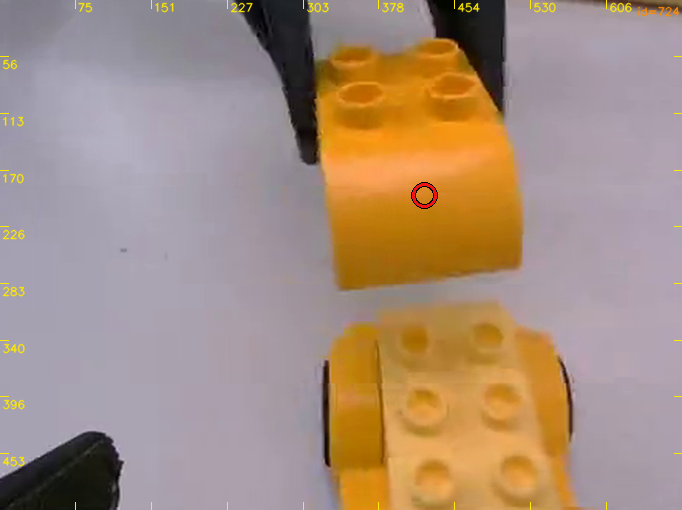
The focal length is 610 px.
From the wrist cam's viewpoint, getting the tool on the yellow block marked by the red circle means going up.
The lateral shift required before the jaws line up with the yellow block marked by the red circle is 0.002 metres right.
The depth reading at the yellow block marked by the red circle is 0.097 metres.
